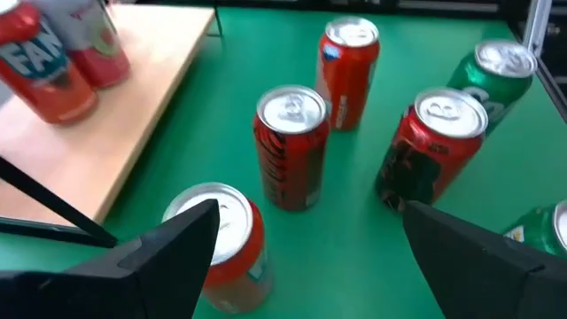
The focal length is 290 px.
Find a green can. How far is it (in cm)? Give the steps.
Position in the image: (493, 74)
Edge pixels: (465, 55), (516, 100)
Apparent span = √((516 − 465)² + (100 − 55)²) = 68 px
True span ≈ 6.2 cm
Depth = focal length × true span ÷ apparent span = 290 × 6.2 ÷ 68 = 26.4 cm
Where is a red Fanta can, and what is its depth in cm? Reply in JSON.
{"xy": [40, 74], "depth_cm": 27.6}
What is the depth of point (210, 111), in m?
0.404
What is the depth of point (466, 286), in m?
0.075
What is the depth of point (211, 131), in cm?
38.1
